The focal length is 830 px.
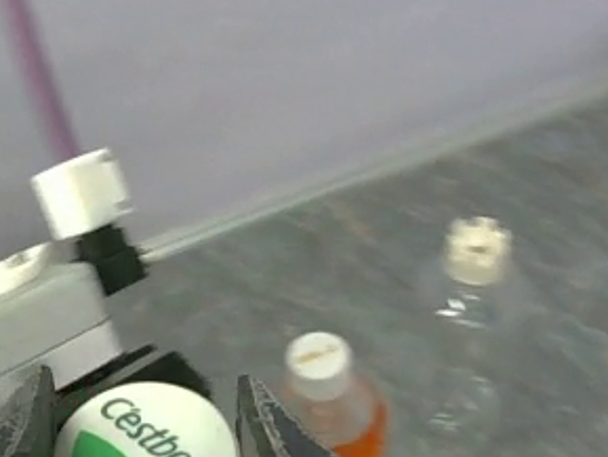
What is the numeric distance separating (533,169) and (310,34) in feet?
0.78

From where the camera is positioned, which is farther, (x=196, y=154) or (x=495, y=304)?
(x=196, y=154)

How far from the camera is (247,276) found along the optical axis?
738 mm

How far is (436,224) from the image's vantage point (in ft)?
2.50

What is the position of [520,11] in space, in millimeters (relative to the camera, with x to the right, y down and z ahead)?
(201, -204, 839)

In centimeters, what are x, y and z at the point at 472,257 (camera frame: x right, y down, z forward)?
(9.6, 1.8, 50.1)

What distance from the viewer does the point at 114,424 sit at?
11.5 cm

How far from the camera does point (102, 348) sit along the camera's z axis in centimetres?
19.1

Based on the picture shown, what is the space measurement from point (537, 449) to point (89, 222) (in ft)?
1.61

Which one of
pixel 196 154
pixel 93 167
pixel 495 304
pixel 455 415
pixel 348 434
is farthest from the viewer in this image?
pixel 196 154

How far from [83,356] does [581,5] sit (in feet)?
2.59

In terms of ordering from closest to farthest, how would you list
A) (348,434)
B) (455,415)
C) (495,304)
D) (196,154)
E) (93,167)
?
(93,167) → (348,434) → (495,304) → (455,415) → (196,154)

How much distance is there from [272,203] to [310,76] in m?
0.12

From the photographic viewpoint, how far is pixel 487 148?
2.698 feet

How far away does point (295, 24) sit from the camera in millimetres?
740

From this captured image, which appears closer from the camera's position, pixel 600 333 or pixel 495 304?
pixel 495 304

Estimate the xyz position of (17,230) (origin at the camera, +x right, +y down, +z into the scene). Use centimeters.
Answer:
(-27.3, 0.1, 75.8)

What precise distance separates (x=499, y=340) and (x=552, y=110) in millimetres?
281

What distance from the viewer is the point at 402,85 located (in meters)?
0.84

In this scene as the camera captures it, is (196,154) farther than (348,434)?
Yes

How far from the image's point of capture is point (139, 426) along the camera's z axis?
0.380ft

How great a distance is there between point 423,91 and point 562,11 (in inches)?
5.93

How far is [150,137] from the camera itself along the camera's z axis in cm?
75.3
